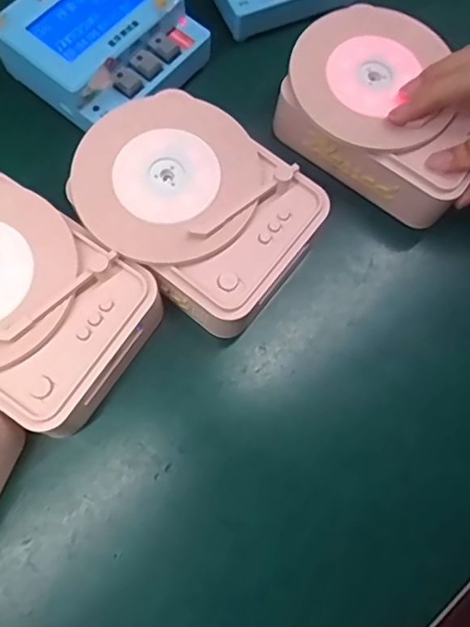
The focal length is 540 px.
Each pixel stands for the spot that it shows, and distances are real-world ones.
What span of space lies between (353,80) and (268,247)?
11.8 centimetres

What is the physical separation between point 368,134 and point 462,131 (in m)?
0.058

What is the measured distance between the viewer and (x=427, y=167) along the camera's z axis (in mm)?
308

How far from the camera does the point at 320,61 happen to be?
1.035 feet

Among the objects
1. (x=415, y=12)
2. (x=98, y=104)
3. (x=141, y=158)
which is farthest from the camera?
(x=415, y=12)

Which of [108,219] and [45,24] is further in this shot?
[45,24]

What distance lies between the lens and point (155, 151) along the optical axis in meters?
0.296

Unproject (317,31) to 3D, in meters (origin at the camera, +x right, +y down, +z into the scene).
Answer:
(0.050, -0.171, 0.317)

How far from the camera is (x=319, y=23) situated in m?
0.320

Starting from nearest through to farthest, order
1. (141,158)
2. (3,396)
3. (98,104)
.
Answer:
1. (3,396)
2. (141,158)
3. (98,104)

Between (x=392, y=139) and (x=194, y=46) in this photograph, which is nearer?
(x=392, y=139)

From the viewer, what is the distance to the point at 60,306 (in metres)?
0.273

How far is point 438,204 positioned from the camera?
12.35 inches

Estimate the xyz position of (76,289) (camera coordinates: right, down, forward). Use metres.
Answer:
(-0.080, -0.013, 0.276)

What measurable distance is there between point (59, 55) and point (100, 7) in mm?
45

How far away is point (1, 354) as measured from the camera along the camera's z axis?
0.868 ft

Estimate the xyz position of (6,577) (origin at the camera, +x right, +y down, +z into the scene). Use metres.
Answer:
(-0.115, 0.132, 0.286)

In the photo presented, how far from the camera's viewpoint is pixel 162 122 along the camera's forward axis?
302mm

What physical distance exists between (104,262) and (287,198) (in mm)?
106

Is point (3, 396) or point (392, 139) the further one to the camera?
point (392, 139)

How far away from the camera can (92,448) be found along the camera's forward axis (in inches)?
11.85

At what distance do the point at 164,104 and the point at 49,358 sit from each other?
0.509ft

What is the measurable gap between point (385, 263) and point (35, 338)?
227 mm
